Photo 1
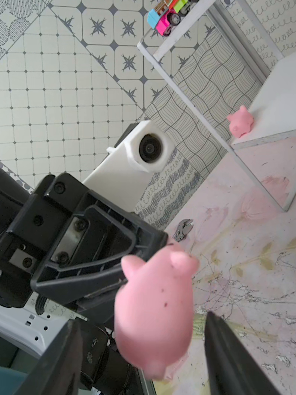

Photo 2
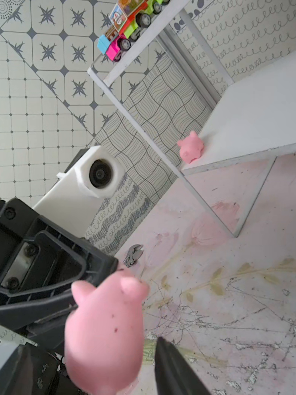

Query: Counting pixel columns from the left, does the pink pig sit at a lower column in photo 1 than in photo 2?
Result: no
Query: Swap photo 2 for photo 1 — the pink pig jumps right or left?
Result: right
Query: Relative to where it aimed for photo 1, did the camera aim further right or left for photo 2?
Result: right
